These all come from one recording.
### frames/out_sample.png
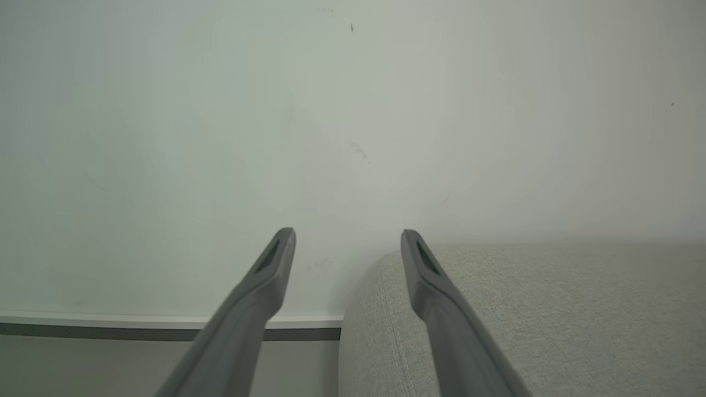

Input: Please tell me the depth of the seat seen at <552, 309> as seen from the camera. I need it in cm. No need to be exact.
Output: 24
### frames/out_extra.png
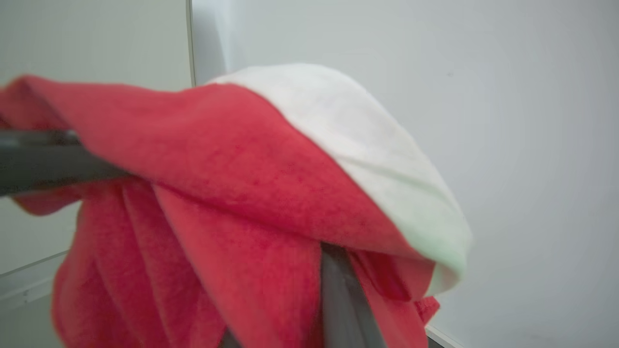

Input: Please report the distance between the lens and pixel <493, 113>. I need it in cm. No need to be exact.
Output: 37
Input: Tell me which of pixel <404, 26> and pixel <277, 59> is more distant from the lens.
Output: pixel <277, 59>
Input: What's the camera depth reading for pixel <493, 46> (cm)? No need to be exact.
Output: 34
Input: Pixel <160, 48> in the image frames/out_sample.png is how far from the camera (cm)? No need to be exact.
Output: 34
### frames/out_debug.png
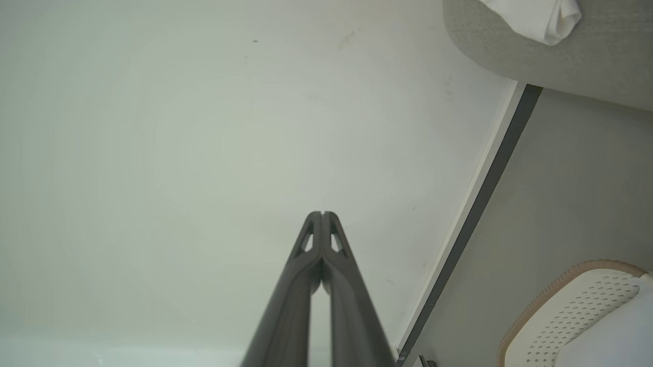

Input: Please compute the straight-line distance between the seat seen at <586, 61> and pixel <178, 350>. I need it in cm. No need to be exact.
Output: 121
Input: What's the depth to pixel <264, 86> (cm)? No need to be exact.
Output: 48
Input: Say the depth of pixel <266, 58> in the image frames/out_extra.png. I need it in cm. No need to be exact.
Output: 68
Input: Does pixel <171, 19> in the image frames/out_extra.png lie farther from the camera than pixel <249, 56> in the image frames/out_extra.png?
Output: no
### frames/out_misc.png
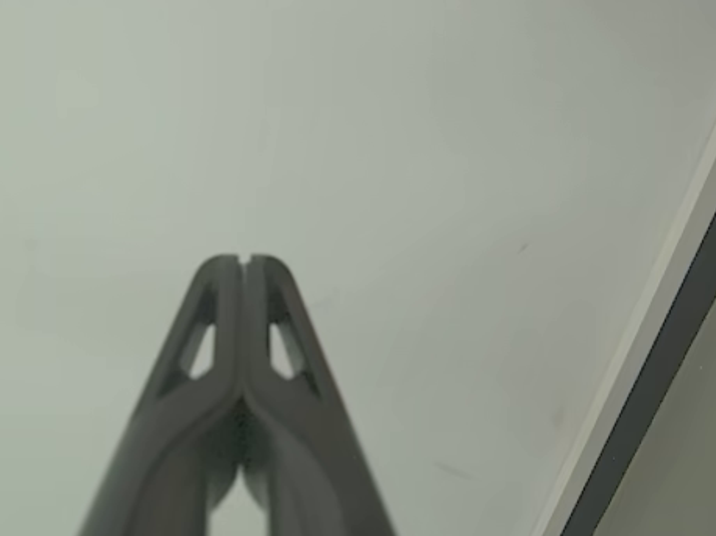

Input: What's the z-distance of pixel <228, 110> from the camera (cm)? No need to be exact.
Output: 55
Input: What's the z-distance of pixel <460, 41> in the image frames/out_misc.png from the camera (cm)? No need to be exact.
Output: 55
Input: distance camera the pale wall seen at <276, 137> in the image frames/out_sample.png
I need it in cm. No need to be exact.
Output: 40
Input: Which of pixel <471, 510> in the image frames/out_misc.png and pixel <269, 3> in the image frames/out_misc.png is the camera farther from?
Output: pixel <471, 510> in the image frames/out_misc.png
